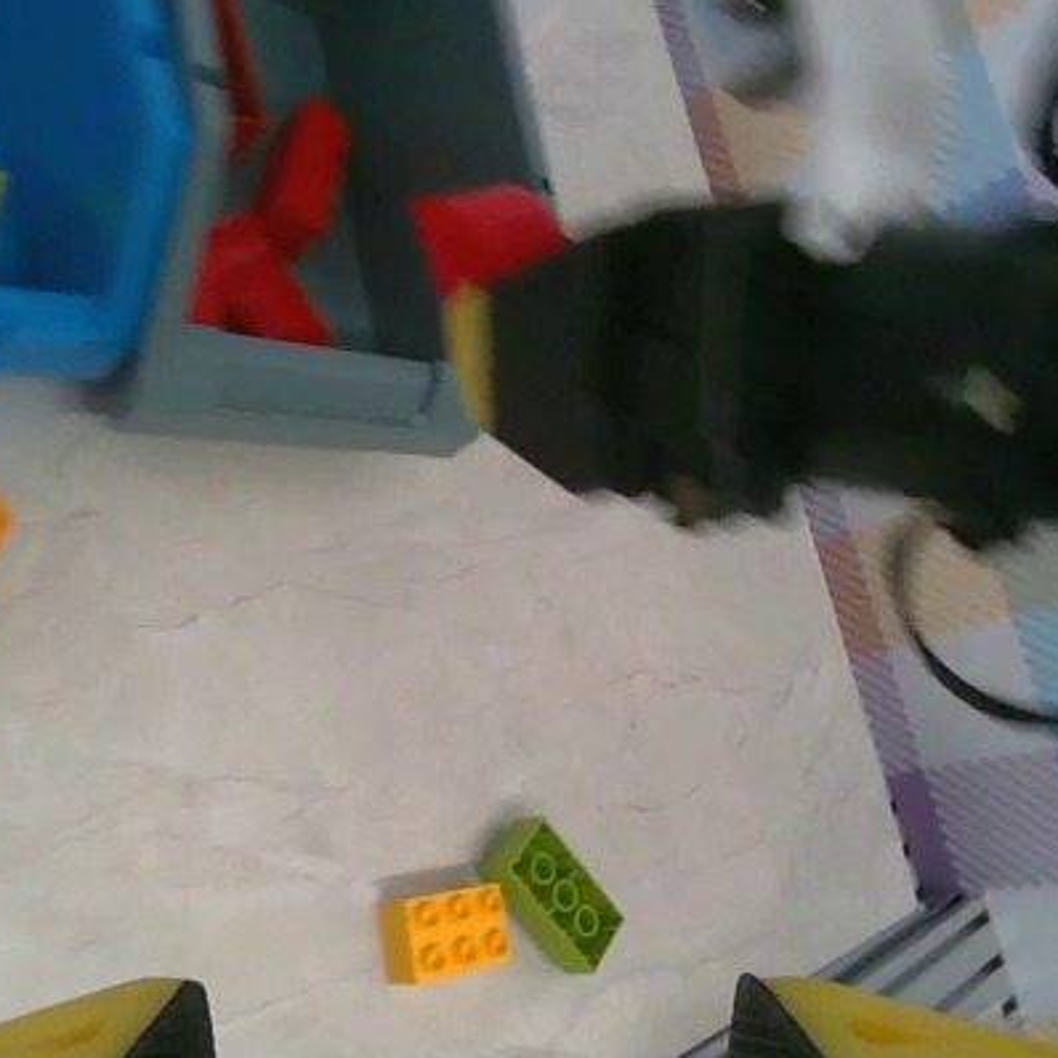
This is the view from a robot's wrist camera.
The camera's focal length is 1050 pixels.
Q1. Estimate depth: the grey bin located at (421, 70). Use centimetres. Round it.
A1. approximately 44 centimetres

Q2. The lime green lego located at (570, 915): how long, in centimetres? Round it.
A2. approximately 7 centimetres

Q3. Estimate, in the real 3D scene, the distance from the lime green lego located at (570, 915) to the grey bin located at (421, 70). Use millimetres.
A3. approximately 368 millimetres

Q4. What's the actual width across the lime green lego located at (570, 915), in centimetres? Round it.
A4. approximately 4 centimetres

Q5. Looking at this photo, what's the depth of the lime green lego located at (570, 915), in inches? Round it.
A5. approximately 18 inches

